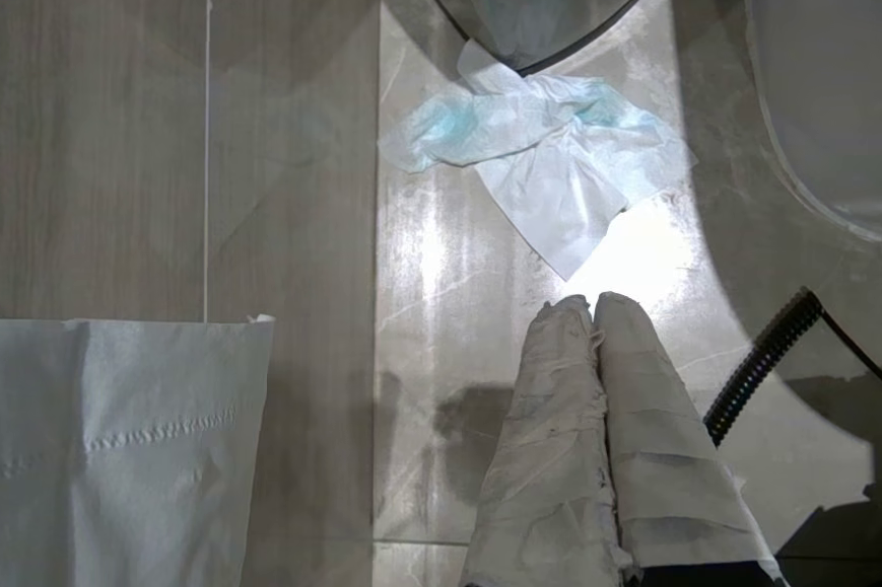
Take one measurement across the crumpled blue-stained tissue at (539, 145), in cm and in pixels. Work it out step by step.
Actual size ≈ 13.9 cm
Edges: (498, 207), (584, 78)
Size in pixels = √((584 − 498)² + (207 − 78)²) = 155 px
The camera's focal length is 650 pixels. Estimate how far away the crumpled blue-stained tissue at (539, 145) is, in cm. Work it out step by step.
Distance = focal length × actual size / size in pixels = 650 × 13.9 / 155 = 58.3 cm
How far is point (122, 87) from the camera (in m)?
0.264
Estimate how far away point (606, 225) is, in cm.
59.5
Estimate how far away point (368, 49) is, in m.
0.572
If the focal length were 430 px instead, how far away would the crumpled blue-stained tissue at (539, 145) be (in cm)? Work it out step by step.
Distance = focal length × actual size / size in pixels = 430 × 13.9 / 155 = 38.6 cm
